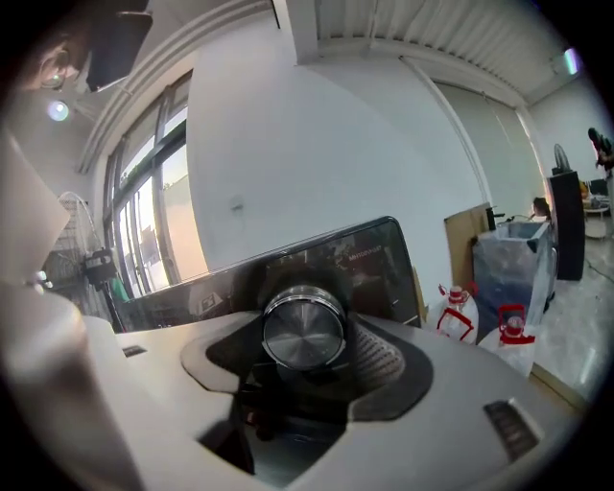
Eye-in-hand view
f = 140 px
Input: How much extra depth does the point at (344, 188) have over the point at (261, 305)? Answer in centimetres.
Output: 73.0 cm
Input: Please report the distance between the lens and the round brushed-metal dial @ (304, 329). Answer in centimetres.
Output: 8.6 cm
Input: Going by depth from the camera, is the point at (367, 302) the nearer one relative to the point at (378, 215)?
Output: yes
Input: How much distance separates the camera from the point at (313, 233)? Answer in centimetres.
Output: 86.9 cm
